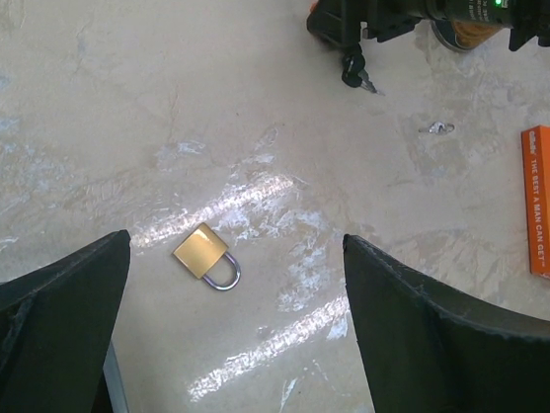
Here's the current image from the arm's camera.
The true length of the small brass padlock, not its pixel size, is six centimetres.
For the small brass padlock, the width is four centimetres.
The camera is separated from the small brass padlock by thirty-two centimetres.
